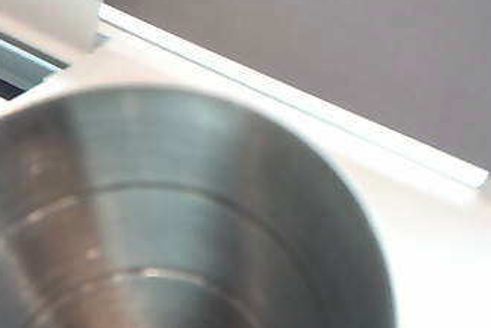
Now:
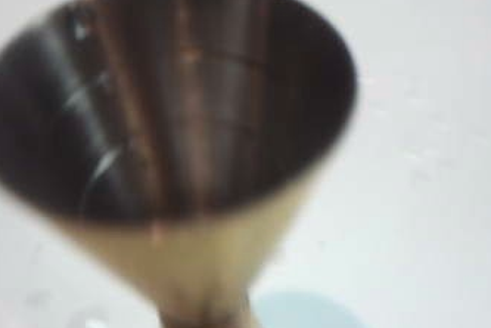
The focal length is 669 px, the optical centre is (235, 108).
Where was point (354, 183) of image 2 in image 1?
out of view
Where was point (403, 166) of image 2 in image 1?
out of view
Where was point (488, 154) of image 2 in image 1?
out of view
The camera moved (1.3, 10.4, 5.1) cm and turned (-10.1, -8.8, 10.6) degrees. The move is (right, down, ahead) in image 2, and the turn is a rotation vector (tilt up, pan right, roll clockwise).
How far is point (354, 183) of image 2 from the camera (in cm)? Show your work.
Same point in image 1: out of view, so can't triangulate
Depth ≈ 21.8 cm
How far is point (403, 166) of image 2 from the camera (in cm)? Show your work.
Same point in image 1: out of view, so can't triangulate
Depth ≈ 22.4 cm
